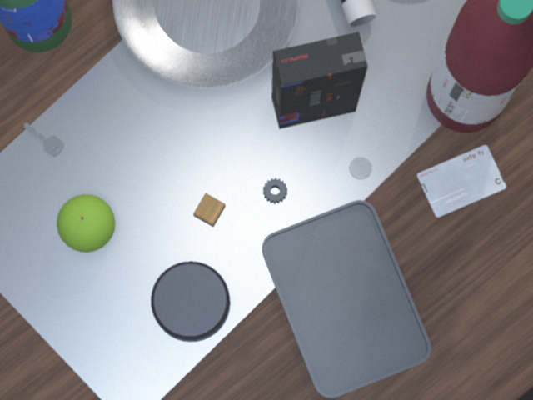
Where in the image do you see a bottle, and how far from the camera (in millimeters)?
(481, 63), 1274 millimeters

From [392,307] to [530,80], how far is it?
0.303 meters

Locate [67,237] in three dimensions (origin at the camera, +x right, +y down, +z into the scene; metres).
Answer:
(-0.212, 0.039, 1.433)

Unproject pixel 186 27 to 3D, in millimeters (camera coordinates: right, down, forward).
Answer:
(-91, -196, 1524)

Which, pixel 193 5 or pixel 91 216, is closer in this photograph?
pixel 91 216

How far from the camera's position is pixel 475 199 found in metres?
1.491

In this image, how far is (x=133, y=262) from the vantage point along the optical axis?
1.477 m

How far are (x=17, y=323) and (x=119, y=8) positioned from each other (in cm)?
36.8

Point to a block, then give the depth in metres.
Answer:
[209,210], 1.468 metres

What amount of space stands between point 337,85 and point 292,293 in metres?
0.241

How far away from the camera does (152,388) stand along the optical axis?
1451mm

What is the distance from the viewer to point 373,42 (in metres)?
1.525

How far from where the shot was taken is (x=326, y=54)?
4.388 ft

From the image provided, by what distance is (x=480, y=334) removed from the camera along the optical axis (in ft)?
4.801

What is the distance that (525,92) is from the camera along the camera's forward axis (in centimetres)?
151.5

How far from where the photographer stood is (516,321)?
1.466 m

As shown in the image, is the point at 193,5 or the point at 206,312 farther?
the point at 193,5

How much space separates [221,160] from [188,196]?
0.180ft
